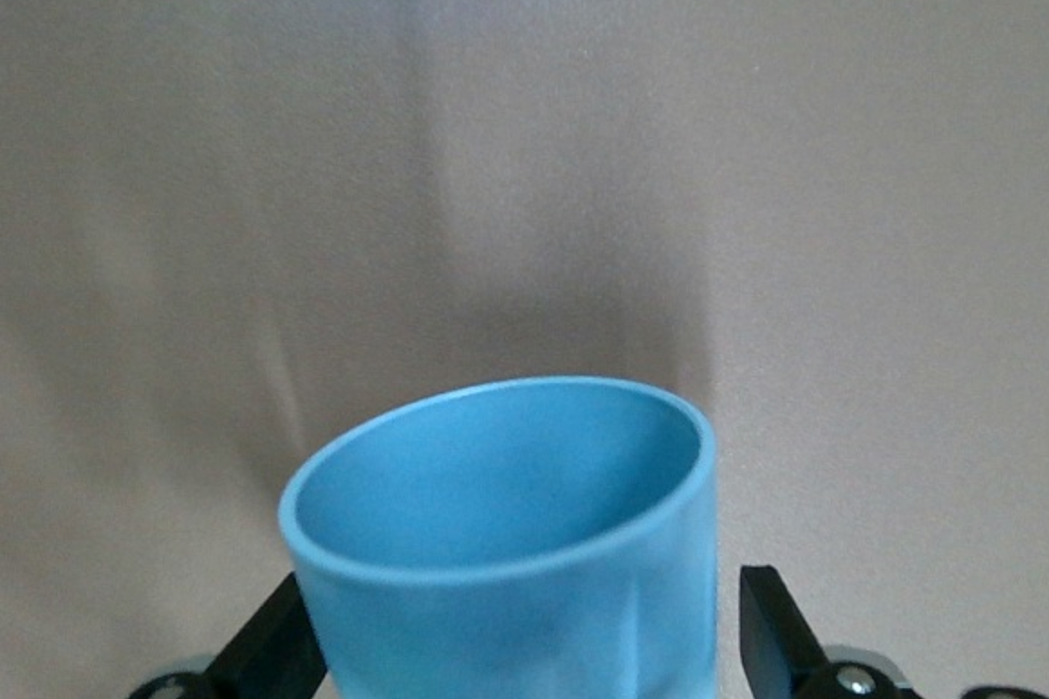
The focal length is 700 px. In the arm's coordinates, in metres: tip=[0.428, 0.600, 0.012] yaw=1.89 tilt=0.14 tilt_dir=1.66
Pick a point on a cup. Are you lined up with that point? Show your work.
Cup: pixel (506, 615)
Going straight down, the gripper lands at: (536, 582)
Gap right in the image ≈ -0.008 m
Gap up in the image ≈ 0.027 m (measured parallel to the ground, though from here the point appears below the landing spot)
Image right, in the arm's axes = (cos(yaw), sin(yaw)) = (cos(1.89), sin(1.89)) = (-0.314, 0.949)
Image up, in the arm's axes = (-sin(yaw), cos(yaw)) = (-0.949, -0.314)
Move = gap right · image right + gap up · image up = -0.008 · (-0.314, 0.949) + 0.027 · (-0.949, -0.314) = (-0.023, -0.016) m
New position = tip + move = (0.428, 0.600) + (-0.023, -0.016) = (0.405, 0.584) m
Distance to move = √((-0.023)² + (-0.016)²) = 0.028 m
Lined up (within 0.02 m)? 0.028 ≥ 0.02, so no
